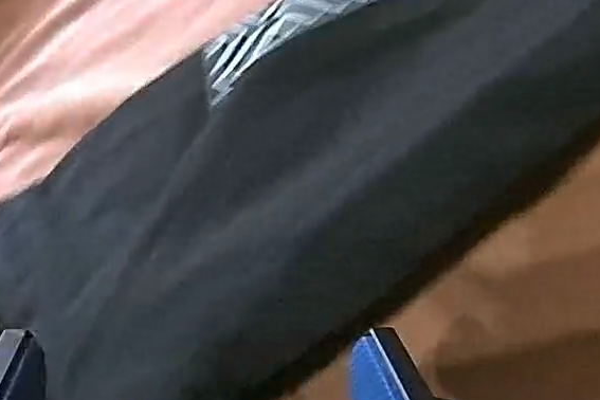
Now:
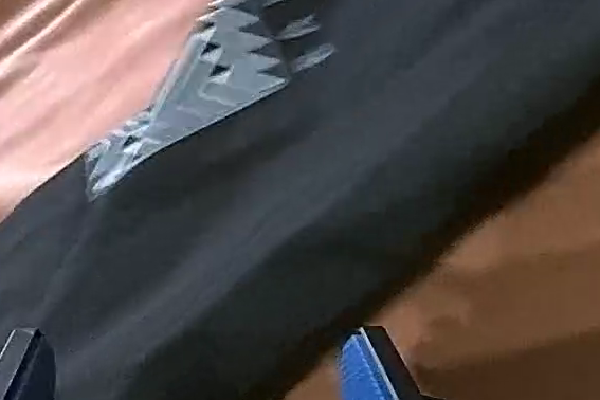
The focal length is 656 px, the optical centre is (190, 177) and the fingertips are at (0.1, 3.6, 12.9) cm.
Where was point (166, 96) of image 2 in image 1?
out of view
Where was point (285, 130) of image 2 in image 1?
[434, 14]
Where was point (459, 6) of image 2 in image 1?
out of view
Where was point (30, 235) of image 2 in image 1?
[133, 134]
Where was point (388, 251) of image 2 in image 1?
[542, 139]
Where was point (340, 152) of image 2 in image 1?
[489, 40]
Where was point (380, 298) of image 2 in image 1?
[519, 200]
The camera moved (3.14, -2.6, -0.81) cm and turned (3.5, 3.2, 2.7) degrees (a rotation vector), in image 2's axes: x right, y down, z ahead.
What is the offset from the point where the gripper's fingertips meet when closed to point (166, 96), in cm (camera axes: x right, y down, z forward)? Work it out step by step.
Same point in image 1: out of view, so can't triangulate
Estimated depth ~ 22.6 cm
Right of the camera = (x - centre x) * depth / focal length = (166 - 190) * 22.6 / 656 = -0.8 cm
Down from the camera = (y - centre y) * depth / focal length = (96 - 177) * 22.6 / 656 = -2.8 cm
From the fingertips = (right, down, depth) - fingertips = (-0.8, -2.8, 22.6) - (0.1, 3.6, 12.9) = (-0.9, -6.4, 9.7) cm
Between the fingers? no
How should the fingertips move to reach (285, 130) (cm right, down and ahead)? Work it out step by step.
Same point in image 1: (434, 14)
Lens distortion: too large to triangulate
Estimated depth ~ 17.9 cm
Right of the camera = (x - centre x) * depth / focal length = (285 - 190) * 17.9 / 656 = 2.6 cm
Down from the camera = (y - centre y) * depth / focal length = (130 - 177) * 17.9 / 656 = -1.3 cm
From the fingertips = (right, down, depth) - fingertips = (2.6, -1.3, 17.9) - (0.1, 3.6, 12.9) = (2.5, -4.9, 5.0) cm
Between the fingers? no
